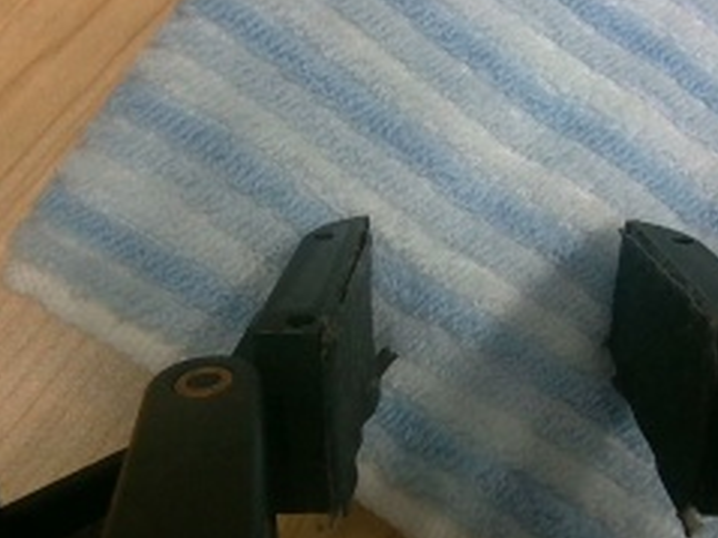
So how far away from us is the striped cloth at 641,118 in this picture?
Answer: 11.9 cm
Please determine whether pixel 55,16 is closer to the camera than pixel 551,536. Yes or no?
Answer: no
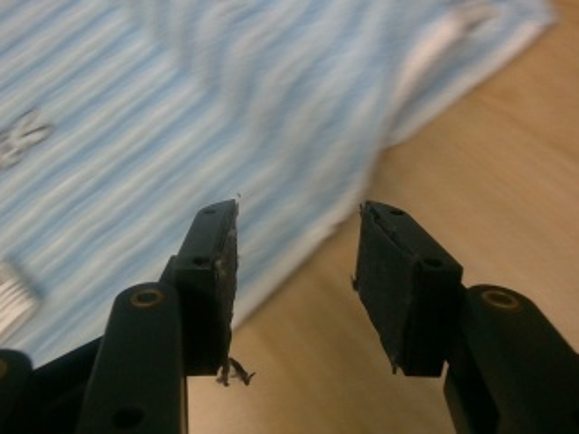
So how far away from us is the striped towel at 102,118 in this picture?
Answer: 17.7 cm
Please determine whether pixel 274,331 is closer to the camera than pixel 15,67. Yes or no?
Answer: yes
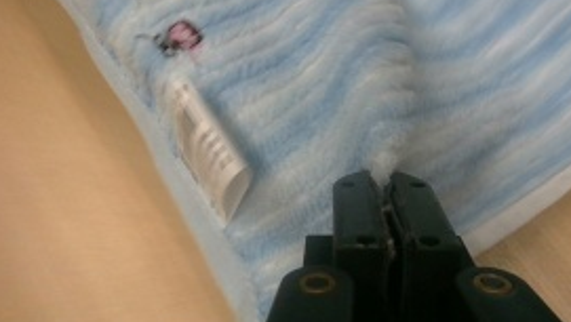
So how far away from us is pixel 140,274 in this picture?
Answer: 15.5 cm
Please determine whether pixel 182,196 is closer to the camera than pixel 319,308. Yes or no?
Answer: no
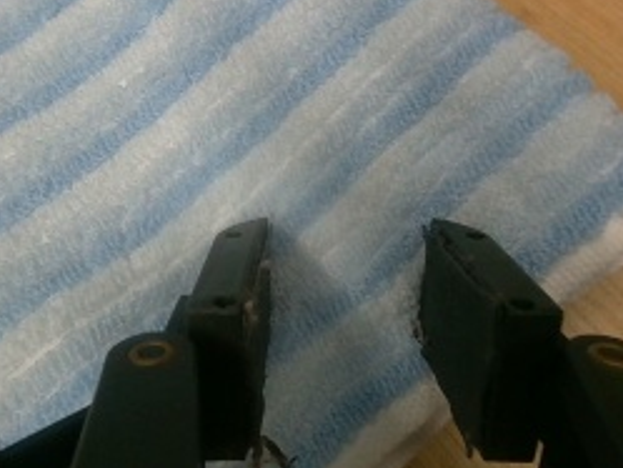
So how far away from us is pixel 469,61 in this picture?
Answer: 12.3 cm
